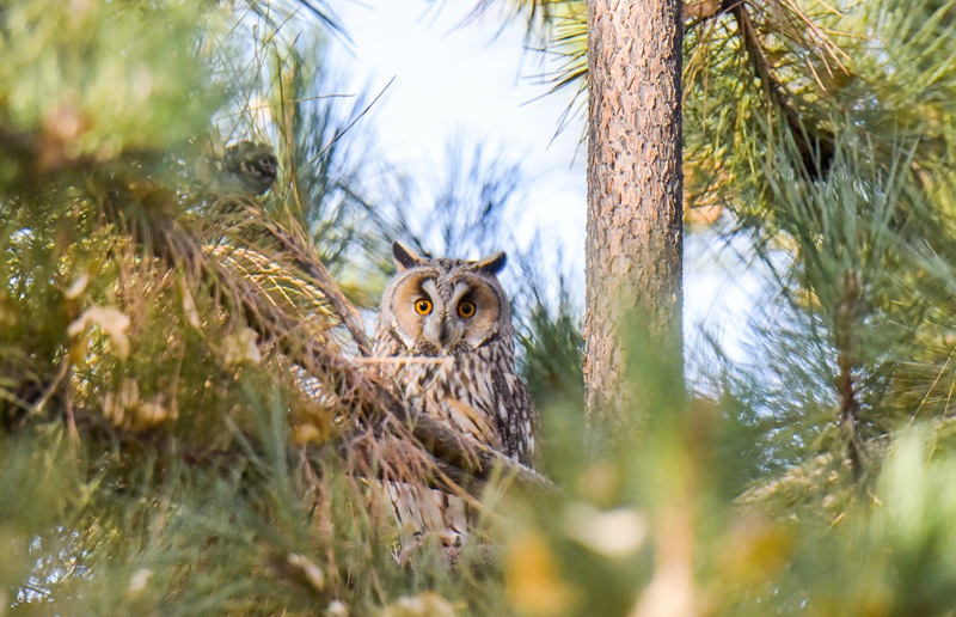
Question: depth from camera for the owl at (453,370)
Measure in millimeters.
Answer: roughly 1397 mm

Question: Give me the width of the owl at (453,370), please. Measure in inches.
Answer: roughly 4.5 in

